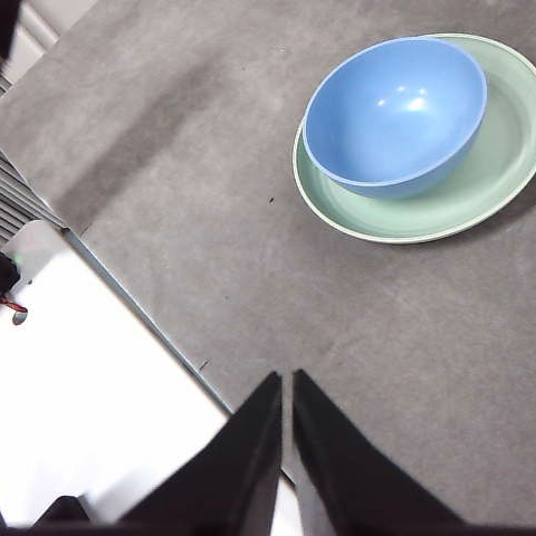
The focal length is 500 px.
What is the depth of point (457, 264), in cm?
36.3
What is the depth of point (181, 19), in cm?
62.5
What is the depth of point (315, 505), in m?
0.089
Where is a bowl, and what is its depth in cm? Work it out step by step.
Position in the image: (393, 120)
Opposite edges: (355, 193), (433, 38)
Size in the image = √((433 - 355)² + (193 - 38)²) = 174 px
Actual size ≈ 13.4 cm
Distance = focal length · actual size / size in the image = 500 · 13.4 / 174 = 38.5 cm
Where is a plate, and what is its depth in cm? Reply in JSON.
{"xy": [507, 153], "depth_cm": 38.0}
